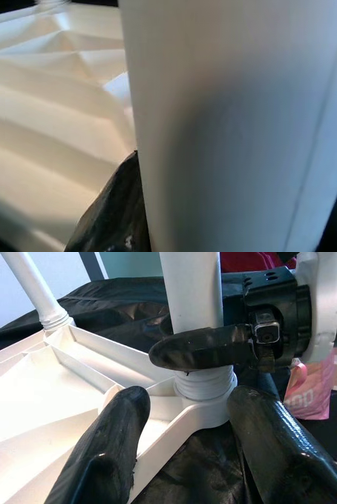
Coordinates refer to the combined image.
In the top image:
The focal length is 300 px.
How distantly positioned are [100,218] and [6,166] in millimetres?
132

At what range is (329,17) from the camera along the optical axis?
42mm

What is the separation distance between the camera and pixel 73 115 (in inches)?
8.37

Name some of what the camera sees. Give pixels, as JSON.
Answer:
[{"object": "leg", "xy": [247, 119]}]

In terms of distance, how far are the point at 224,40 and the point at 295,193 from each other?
0.094ft

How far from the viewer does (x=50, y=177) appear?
16.1 cm

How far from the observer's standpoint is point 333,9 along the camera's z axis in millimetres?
41

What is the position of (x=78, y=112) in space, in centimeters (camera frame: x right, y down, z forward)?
(-6.3, -1.0, 21.7)

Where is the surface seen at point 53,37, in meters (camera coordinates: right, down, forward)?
(-0.124, -0.096, 0.333)

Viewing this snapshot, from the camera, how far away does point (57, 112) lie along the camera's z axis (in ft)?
0.723

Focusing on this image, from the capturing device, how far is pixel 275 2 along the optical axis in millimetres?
42

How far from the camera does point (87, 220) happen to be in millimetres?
65

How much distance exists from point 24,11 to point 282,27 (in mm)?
463

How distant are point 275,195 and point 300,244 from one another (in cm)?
1.3

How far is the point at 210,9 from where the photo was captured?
0.044m
